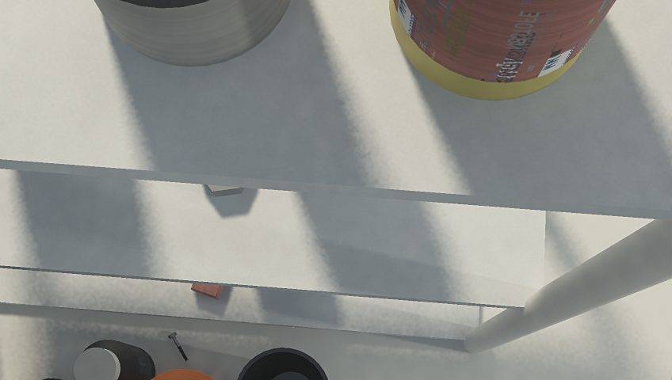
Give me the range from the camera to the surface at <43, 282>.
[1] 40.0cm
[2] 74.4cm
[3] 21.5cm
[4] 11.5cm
2
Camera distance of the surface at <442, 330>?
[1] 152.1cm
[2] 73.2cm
2
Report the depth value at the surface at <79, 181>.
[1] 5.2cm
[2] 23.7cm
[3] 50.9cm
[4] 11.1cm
3
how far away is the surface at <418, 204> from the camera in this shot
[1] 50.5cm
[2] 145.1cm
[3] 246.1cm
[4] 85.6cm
1
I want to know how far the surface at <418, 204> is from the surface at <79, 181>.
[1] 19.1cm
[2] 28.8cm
1
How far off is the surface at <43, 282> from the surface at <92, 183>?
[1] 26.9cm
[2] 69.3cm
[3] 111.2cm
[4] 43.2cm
1
